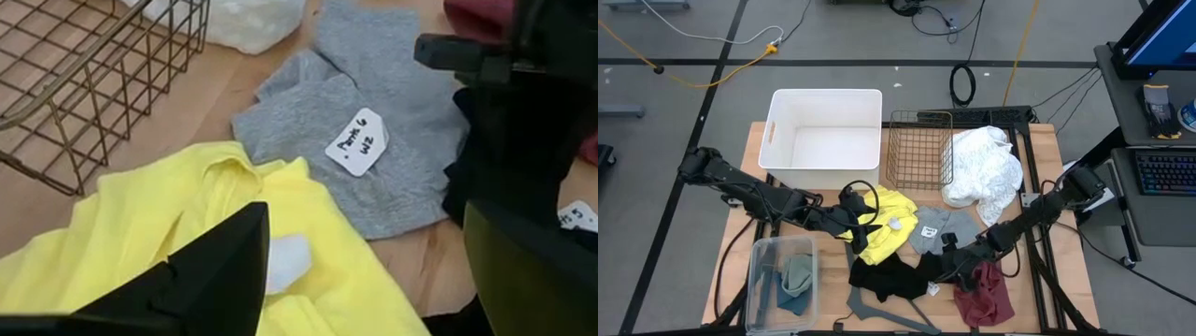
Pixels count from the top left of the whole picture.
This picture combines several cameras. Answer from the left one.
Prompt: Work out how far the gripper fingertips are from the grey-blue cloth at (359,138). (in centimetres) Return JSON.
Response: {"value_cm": 24.3}

